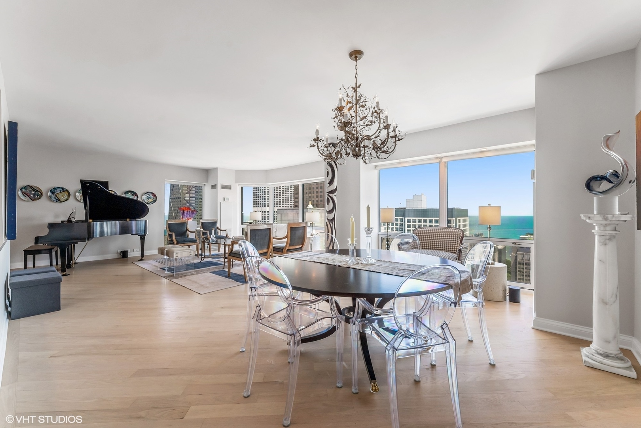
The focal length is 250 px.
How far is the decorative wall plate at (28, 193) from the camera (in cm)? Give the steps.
Edge pixels: (17, 192), (42, 194)
Real size ~ 55.6 cm
Size in the image = sqrt((42 - 17)**2 + (194 - 192)**2) = 25 px
Depth = focal length * real size / size in the image = 250 * 55.6 / 25 = 556.0 cm
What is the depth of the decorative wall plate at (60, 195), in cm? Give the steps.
Edge pixels: (48, 194), (70, 194)
Real size ~ 53.5 cm
Size in the image = 70 - 48 = 22 px
Depth = focal length * real size / size in the image = 250 * 53.5 / 22 = 608.0 cm
